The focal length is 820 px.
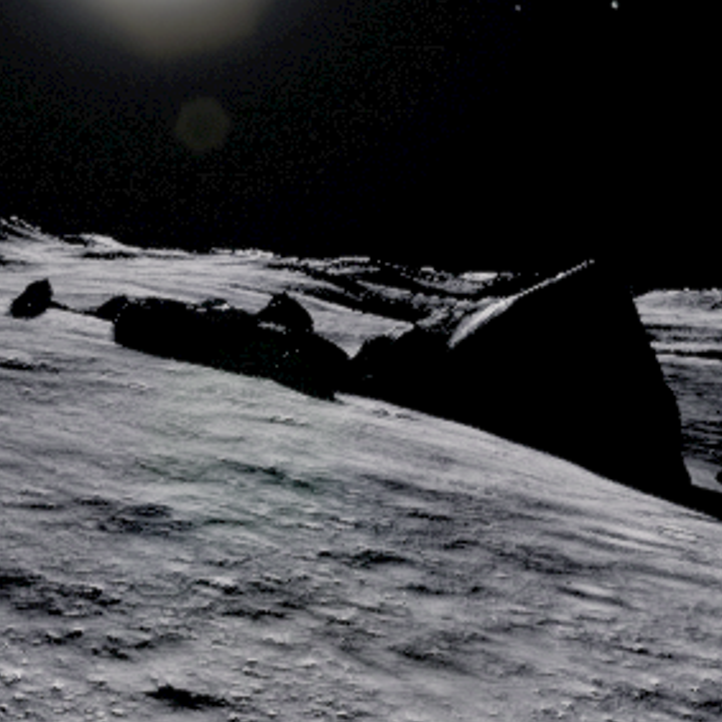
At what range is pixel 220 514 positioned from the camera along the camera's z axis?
41.9 feet

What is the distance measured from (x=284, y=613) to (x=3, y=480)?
18.5ft

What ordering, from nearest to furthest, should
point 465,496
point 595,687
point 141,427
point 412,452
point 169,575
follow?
point 595,687, point 169,575, point 465,496, point 141,427, point 412,452

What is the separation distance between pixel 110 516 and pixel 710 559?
30.9ft

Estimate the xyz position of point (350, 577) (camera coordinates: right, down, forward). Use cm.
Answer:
(-26, 261, 1111)

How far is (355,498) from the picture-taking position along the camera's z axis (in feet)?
48.6

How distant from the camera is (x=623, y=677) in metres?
9.67

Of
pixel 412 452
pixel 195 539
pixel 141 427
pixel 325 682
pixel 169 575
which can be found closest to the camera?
pixel 325 682

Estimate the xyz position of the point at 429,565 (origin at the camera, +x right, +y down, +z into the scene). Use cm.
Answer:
(77, 261, 1209)

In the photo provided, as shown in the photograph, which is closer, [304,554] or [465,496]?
[304,554]

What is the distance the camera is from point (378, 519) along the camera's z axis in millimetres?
13830

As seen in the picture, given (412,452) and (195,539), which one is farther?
(412,452)

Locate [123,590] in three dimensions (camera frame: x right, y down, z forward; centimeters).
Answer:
(-276, 255, 960)

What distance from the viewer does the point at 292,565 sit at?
36.8 ft

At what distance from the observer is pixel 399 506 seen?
1475 centimetres

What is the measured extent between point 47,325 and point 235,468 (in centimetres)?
1884

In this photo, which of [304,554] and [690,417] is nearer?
[304,554]

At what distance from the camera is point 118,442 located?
1593 centimetres

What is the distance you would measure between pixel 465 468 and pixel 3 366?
1257 cm

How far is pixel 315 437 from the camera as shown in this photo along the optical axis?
744 inches

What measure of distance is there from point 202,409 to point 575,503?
8276 millimetres

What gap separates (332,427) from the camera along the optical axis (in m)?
20.5

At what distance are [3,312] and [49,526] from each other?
2454 cm
